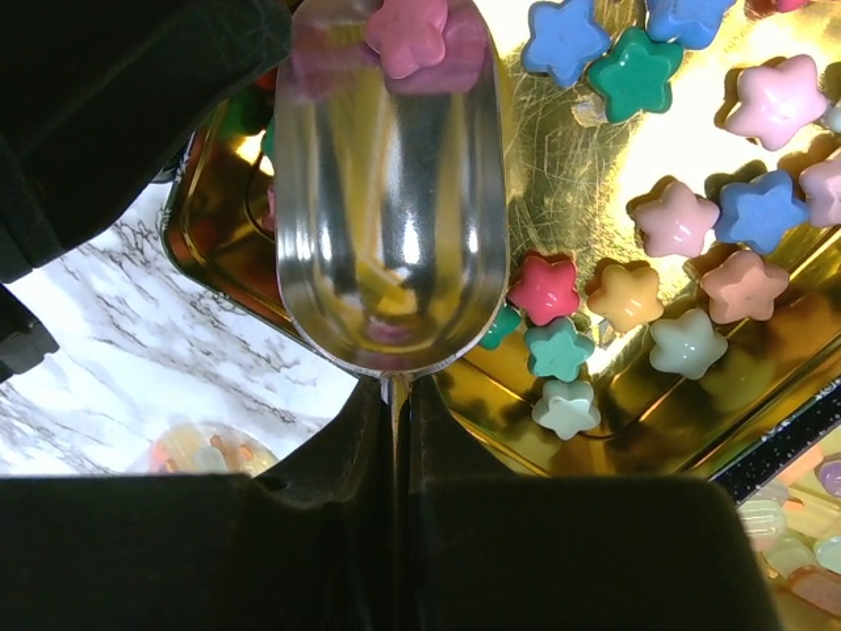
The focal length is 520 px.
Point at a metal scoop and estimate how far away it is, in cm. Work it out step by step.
Location: (396, 237)
Opposite edges: (275, 191), (504, 187)
Span in pixels = √((504 - 275)² + (191 - 187)²) = 229 px
True span ≈ 5.8 cm
Depth = focal length × true span / span in pixels = 520 × 5.8 / 229 = 13.2 cm
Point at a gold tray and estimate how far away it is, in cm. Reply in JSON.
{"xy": [578, 145], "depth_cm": 16.1}
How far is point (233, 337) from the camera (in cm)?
22.0
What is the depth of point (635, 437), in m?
0.19
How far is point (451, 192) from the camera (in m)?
0.13
